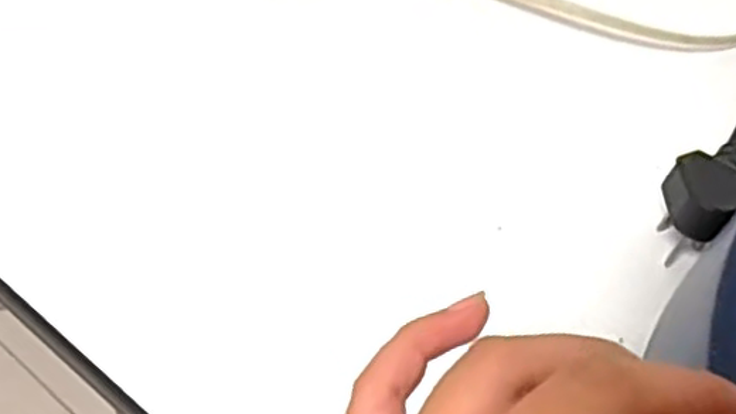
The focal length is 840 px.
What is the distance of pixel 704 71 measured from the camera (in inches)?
15.00

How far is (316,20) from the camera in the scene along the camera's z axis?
0.403 metres

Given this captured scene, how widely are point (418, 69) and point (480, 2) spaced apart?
0.148 feet

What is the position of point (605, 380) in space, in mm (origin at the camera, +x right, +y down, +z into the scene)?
(45, 33, 163)

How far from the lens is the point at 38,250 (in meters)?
0.310

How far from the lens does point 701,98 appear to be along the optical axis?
14.58 inches

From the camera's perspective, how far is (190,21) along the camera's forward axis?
1.282 ft

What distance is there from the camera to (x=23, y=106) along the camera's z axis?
1.149ft

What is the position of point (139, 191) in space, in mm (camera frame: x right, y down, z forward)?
(-95, -7, 343)

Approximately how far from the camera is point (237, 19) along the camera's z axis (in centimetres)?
39.6

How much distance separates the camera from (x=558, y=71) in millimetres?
386

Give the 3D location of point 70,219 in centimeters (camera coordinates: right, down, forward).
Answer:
(-11.7, 0.5, 32.4)

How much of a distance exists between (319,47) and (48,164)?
136 mm

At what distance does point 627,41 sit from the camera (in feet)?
1.285

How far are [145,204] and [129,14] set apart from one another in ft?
0.337

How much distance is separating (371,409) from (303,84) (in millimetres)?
223
